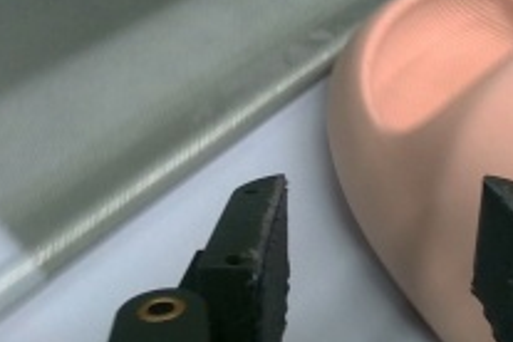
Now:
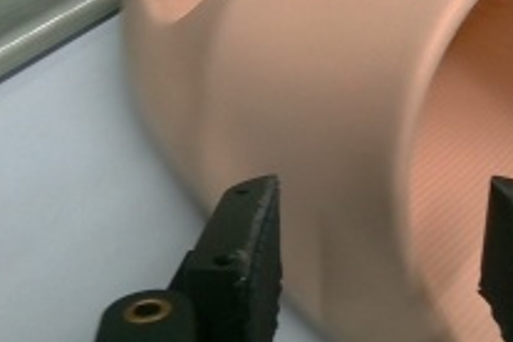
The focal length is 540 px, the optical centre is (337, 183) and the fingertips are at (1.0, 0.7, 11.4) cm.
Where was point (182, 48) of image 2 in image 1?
[409, 163]
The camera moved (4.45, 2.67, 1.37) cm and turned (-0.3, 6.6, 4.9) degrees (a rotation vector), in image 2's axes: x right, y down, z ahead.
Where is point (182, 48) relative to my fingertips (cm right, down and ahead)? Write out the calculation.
Same point in image 1: (409, 163)
Lens distortion: small
Corrected for the turn = (409, 163) rotated by (0.3, -6.6, -4.9) degrees = (344, 157)
Disparity in x = 344 − 182 = 162 px
Pixels from centre = 344 − 337 = 7 px
Depth = (focal length × move right − pixels from centre × move ahead) / disparity = (540 × 4.45 − 7 × 1.37) / 162 = (2403 − 9.59) / 162 = 2393.41 / 162 = 14.8 cm
Right of the camera = (x − centre x) × depth / focal length = (182 − 337) × 14.8 / 540 = -4.2 cm
Down from the camera = (y − centre y) × depth / focal length = (48 − 183) × 14.8 / 540 = -3.7 cm
From the fingertips = (right, down, depth) − fingertips = (-4.2, -3.7, 14.8) − (1.0, 0.7, 11.4) = (-5.2, -4.4, 3.4) cm
Between the fingers? no
